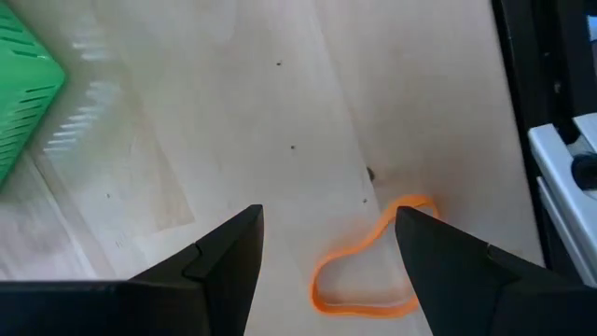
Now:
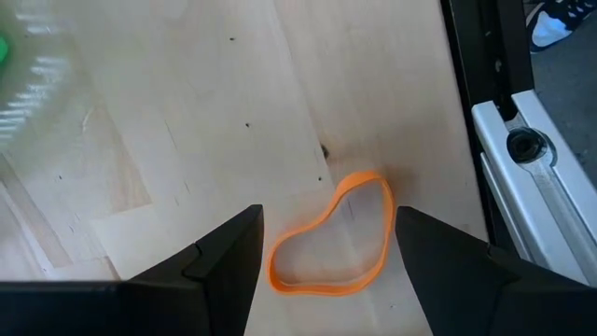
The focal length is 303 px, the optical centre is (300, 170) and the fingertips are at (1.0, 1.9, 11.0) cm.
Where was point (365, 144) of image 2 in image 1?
[413, 167]
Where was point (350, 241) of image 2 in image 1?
[395, 264]
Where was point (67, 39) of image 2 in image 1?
[118, 67]
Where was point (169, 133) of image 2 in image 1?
[213, 155]
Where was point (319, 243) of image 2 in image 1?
[364, 265]
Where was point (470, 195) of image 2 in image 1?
[525, 219]
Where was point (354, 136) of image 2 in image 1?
[401, 160]
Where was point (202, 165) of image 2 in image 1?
[245, 186]
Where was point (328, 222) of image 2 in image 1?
[374, 245]
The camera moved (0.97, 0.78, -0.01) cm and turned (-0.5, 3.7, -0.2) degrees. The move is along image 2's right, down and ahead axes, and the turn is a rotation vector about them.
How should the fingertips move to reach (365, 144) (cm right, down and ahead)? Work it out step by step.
Match in image 1: (413, 167)
Lens distortion: small
Without the rotation = (413, 167) rotated by (0.5, -3.7, 0.2) degrees = (391, 165)
Disparity in x = 391 - 365 = 26 px
Pixels from centre = 391 - 300 = 91 px
Depth = (focal length * move right - pixels from centre * move ahead) / disparity = (303 * 0.97 - 91 * (-0.01)) / 26 = (293.91 - (-0.91)) / 26 = 294.82 / 26 = 11.3 cm
Right of the camera = (x - centre x) * depth / focal length = (365 - 300) * 11.3 / 303 = 2.4 cm
Down from the camera = (y - centre y) * depth / focal length = (144 - 170) * 11.3 / 303 = -1.0 cm
From the fingertips = (right, down, depth) - fingertips = (2.4, -1.0, 11.3) - (1.0, 1.9, 11.0) = (1.4, -2.9, 0.3) cm
Between the fingers? no
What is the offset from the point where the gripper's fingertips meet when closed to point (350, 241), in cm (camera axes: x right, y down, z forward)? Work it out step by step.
Match in image 1: (395, 264)
Lens distortion: small
Without the rotation = (395, 264) rotated by (0.5, -3.7, 0.2) degrees = (373, 260)
Disparity in x = 373 - 350 = 23 px
Pixels from centre = 373 - 300 = 73 px
Depth = (focal length * move right - pixels from centre * move ahead) / disparity = (303 * 0.97 - 73 * (-0.01)) / 23 = (293.91 - (-0.73)) / 23 = 294.64 / 23 = 12.8 cm
Right of the camera = (x - centre x) * depth / focal length = (350 - 300) * 12.8 / 303 = 2.1 cm
Down from the camera = (y - centre y) * depth / focal length = (241 - 170) * 12.8 / 303 = 3.0 cm
From the fingertips = (right, down, depth) - fingertips = (2.1, 3.0, 12.8) - (1.0, 1.9, 11.0) = (1.1, 1.1, 1.8) cm
Between the fingers? maybe
